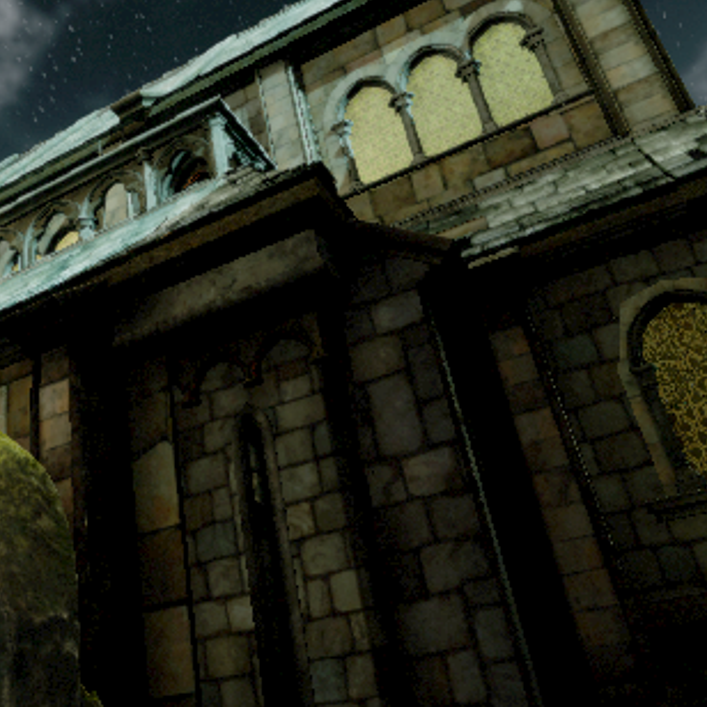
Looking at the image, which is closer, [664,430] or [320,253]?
[320,253]

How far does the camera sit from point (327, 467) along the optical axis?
5.60 meters

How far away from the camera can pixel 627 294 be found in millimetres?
7429

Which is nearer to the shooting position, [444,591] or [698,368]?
[444,591]

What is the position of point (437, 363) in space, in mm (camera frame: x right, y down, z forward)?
(617, 76, 5992)

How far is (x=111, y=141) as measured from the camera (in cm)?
1233

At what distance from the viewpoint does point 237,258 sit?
6.28 meters

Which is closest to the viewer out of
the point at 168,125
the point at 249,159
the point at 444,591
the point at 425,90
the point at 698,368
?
the point at 444,591

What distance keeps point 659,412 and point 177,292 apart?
4457 mm

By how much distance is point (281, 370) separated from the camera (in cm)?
603

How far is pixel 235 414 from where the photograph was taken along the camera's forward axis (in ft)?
19.8

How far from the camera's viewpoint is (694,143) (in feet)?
26.4

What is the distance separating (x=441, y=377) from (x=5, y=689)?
13.8 ft

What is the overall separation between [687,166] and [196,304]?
4845 mm

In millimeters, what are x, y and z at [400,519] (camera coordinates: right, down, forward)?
(310, 1243, 5630)

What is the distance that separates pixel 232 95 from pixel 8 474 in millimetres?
10048

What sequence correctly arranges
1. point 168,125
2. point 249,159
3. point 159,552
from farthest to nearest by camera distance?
1. point 249,159
2. point 168,125
3. point 159,552

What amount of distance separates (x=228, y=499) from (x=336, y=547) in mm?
1006

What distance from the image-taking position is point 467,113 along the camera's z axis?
18204 mm

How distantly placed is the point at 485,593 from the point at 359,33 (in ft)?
29.1

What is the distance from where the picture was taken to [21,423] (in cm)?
677

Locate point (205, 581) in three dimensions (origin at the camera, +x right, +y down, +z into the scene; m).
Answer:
(-1.18, 1.78, 5.63)

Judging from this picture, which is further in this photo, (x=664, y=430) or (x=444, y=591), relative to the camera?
(x=664, y=430)
